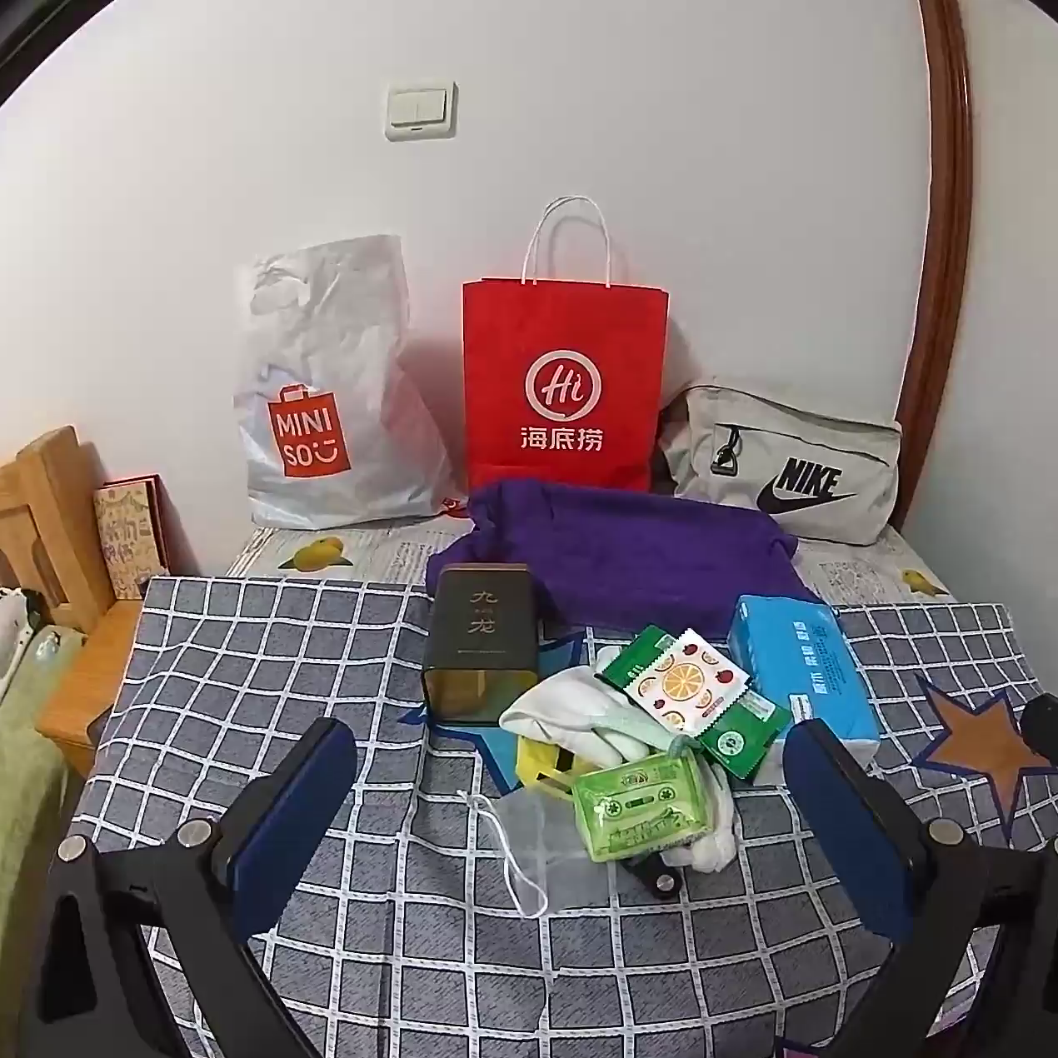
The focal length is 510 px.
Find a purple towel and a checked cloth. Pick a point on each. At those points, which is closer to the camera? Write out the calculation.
Purple towel: pixel (631, 552), depth ≈ 55.3 cm
Checked cloth: pixel (264, 665), depth ≈ 37.9 cm
Comparison: 37.9 < 55.3
Closer to the camera: checked cloth
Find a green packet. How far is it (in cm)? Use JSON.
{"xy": [643, 802], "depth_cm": 27.1}
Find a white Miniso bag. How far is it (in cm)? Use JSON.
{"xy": [322, 398], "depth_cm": 44.5}
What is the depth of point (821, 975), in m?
0.202
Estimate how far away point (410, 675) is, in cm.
38.6
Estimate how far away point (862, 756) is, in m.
0.301
